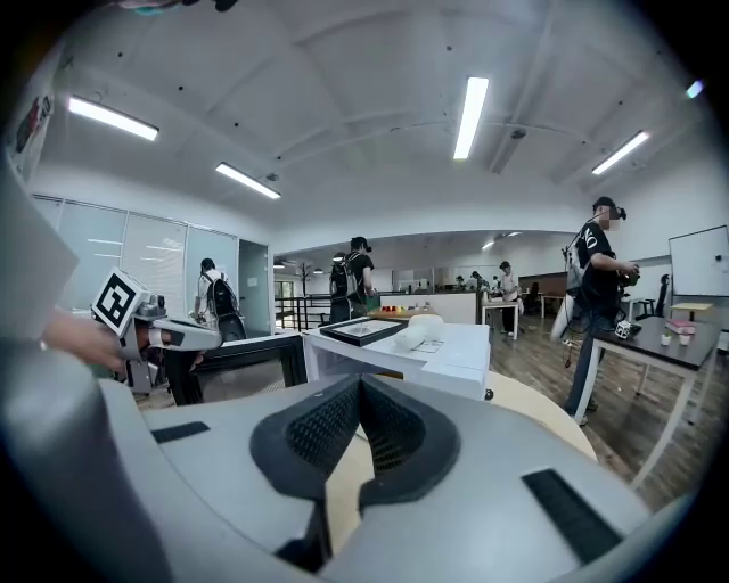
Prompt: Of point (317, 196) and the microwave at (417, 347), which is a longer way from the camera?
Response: point (317, 196)

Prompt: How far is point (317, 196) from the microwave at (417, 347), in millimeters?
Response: about 4295 millimeters

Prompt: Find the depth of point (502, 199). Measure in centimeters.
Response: about 260.8 centimeters

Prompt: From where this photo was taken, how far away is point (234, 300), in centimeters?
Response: about 198.9 centimeters

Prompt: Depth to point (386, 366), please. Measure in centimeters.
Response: about 28.5 centimeters

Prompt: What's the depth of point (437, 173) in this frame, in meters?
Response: about 2.917 meters

